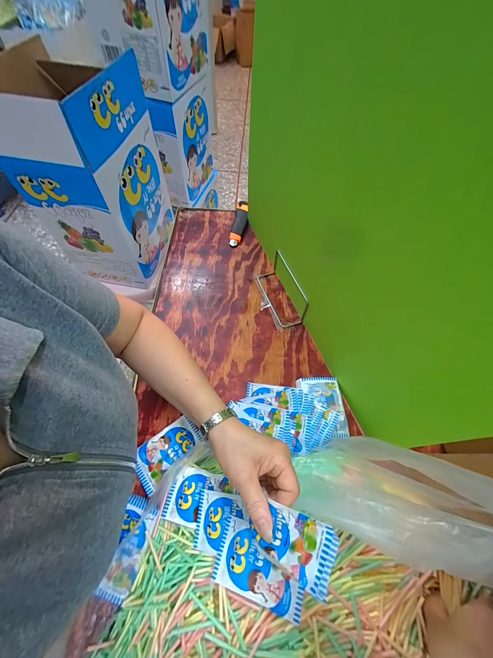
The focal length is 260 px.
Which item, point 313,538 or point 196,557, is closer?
point 313,538

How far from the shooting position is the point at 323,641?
274 mm

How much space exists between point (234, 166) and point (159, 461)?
2.238 metres

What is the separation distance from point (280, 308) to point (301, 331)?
7.2cm

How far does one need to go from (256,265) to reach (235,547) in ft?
1.773

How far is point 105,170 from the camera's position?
568 millimetres

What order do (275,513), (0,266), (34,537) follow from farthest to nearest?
(275,513), (0,266), (34,537)

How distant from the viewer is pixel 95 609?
1.019 ft

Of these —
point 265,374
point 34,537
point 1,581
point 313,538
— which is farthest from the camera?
point 265,374

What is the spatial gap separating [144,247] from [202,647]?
0.812 meters

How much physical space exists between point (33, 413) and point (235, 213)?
26.60 inches

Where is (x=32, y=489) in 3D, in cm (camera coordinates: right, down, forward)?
(-15.5, 11.6, 18.7)

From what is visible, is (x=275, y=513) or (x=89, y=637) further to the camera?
(x=89, y=637)

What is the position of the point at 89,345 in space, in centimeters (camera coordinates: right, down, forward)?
(-15.6, 1.7, 25.7)

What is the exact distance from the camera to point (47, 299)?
22.1cm

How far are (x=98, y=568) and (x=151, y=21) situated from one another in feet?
3.912

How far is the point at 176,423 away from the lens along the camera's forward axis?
1.409 ft

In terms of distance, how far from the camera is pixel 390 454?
30.6cm

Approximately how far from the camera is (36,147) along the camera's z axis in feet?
1.960

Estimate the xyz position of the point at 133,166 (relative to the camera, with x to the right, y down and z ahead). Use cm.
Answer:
(-28.8, -41.4, 65.8)

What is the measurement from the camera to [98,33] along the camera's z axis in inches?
31.01

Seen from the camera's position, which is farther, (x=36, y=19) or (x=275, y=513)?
(x=36, y=19)

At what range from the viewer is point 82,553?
0.200 meters
